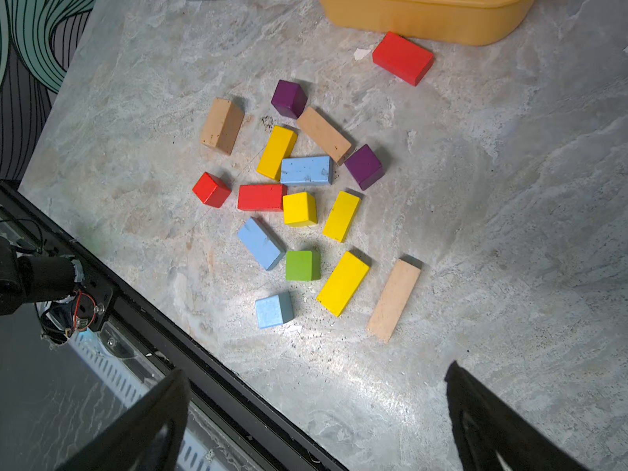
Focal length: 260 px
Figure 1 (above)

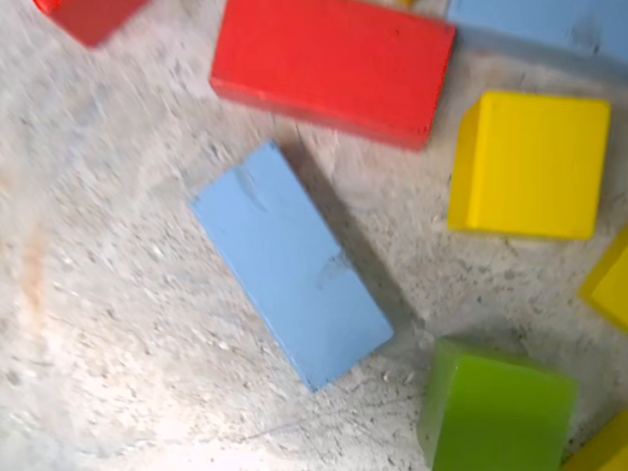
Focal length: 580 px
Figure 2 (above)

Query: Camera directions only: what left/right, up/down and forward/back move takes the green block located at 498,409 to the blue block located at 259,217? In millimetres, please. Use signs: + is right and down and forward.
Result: -59, -46, 14
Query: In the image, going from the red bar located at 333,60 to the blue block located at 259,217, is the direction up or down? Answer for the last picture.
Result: down
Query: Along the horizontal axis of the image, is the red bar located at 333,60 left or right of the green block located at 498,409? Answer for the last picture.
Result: left
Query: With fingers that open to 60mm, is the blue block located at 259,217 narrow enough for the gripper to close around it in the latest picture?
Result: yes
